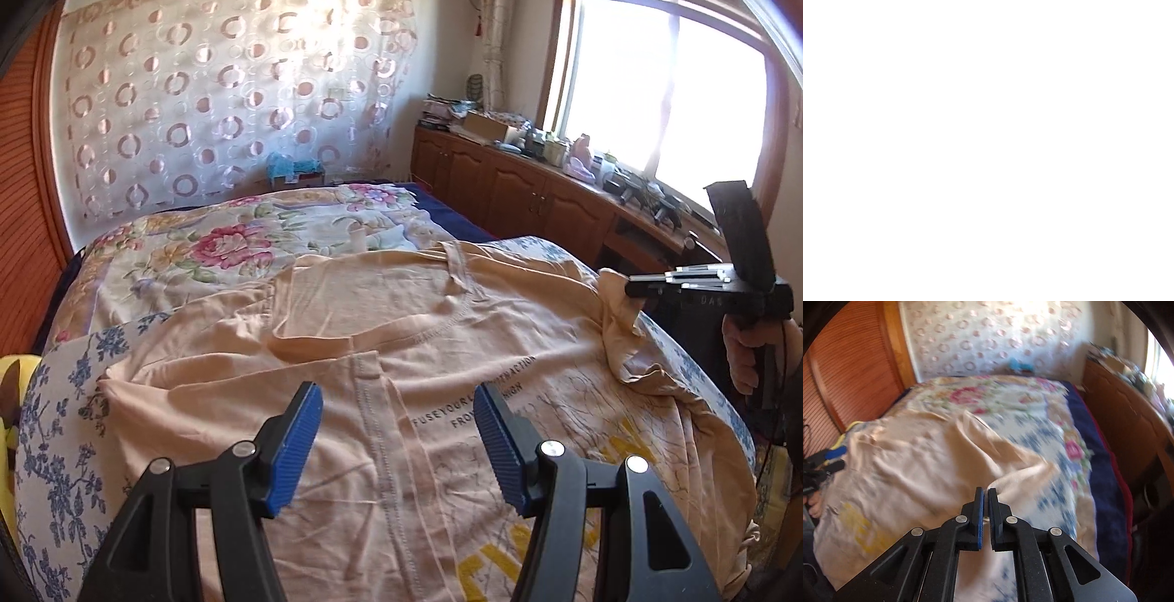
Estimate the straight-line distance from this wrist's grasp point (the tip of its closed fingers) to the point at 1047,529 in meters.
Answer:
0.086

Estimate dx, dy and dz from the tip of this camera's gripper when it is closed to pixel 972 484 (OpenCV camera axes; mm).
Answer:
(-16, 1, 47)

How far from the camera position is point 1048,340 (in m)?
1.177

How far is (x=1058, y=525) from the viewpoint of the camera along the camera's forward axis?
0.136 metres

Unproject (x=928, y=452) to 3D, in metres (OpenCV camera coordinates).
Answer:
(-0.095, -0.003, 0.225)

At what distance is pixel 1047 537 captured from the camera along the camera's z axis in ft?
0.206

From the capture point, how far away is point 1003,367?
5.312 ft

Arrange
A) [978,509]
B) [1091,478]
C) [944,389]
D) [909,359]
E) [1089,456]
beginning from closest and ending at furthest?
[978,509] → [1091,478] → [1089,456] → [944,389] → [909,359]

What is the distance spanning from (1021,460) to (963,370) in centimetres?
199.2

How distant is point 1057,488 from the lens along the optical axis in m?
0.167

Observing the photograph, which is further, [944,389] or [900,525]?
[944,389]

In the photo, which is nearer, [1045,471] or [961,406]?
[1045,471]

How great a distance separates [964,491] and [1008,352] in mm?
1882

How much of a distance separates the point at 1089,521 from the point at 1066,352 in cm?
186.9

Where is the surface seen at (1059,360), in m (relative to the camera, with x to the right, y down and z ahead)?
(0.953, -1.192, 1.342)

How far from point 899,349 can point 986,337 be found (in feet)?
4.082

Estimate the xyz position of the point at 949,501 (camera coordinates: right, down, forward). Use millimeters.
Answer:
(-45, 58, 168)

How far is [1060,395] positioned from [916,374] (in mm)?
2094

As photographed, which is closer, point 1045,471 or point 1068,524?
point 1068,524

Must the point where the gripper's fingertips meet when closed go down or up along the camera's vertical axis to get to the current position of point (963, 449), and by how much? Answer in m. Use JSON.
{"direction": "up", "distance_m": 0.045}

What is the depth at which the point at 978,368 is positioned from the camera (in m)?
1.702

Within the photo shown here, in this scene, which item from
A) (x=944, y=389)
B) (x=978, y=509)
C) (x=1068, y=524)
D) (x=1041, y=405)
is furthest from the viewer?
(x=944, y=389)

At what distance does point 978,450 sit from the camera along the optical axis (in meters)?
0.196

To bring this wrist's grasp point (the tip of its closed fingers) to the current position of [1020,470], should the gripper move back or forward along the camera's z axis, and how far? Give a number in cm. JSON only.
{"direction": "forward", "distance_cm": 4.0}

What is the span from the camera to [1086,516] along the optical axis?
1.141 ft

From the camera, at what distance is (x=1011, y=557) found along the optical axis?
122 millimetres

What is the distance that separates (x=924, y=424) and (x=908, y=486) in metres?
0.155
